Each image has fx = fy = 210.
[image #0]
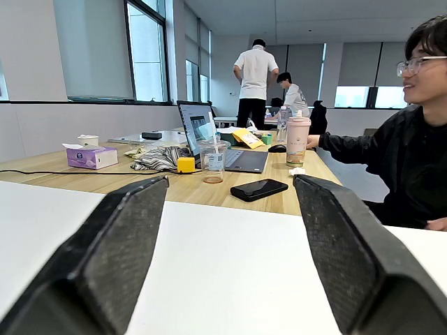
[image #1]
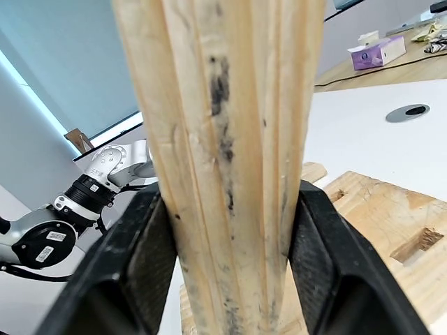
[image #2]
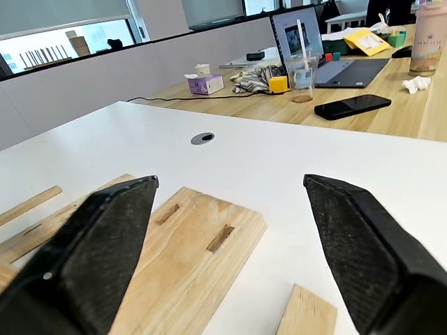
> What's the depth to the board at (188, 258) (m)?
0.208 metres.
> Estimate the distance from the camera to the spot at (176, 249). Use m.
0.218 metres.
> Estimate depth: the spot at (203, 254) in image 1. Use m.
0.074 metres.
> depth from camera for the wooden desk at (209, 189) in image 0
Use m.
0.609 metres.
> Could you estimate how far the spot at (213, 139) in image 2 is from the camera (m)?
0.505 metres.
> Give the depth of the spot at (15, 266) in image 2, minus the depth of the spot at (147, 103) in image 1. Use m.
0.220 metres.
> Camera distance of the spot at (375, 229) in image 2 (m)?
0.057 metres.
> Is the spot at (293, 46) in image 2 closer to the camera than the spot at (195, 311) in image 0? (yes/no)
No.
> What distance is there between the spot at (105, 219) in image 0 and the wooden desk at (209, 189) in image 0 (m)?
0.549 metres.
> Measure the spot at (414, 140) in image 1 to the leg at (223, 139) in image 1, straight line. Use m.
0.354 metres.
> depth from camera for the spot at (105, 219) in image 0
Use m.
0.061 metres.
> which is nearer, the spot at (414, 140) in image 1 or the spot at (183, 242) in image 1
The spot at (183, 242) in image 1.
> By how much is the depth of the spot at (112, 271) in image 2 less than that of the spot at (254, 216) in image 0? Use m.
0.362 metres.
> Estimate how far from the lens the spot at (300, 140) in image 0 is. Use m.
0.798 metres.
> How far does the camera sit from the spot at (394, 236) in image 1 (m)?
0.164 metres.
